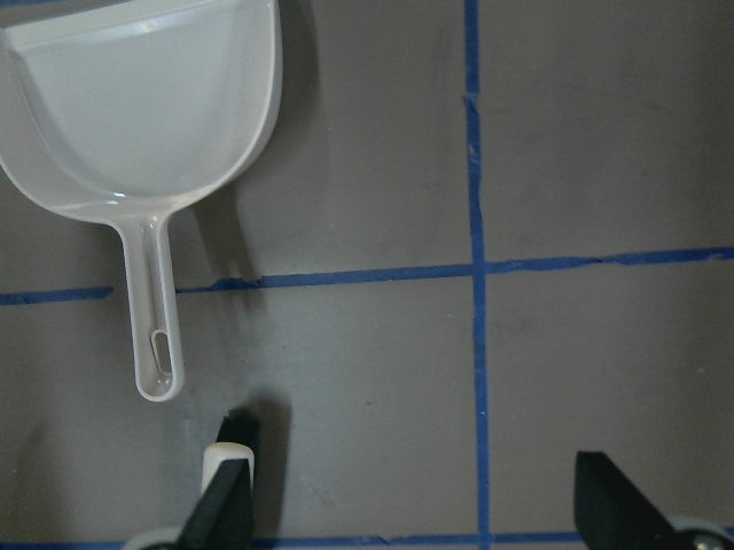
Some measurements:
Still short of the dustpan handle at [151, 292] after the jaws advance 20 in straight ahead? No.
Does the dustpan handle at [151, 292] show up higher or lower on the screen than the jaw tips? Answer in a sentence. In the shot, the dustpan handle at [151, 292] appears higher than the jaw tips.
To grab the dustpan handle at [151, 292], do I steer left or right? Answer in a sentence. The lateral correction needed for the dustpan handle at [151, 292] is to the left.
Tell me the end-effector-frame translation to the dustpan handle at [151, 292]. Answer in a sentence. In the end effector's own frame, reaching the dustpan handle at [151, 292] takes a move of 6.5 in left, 0.8 in up and 8.5 in forward.
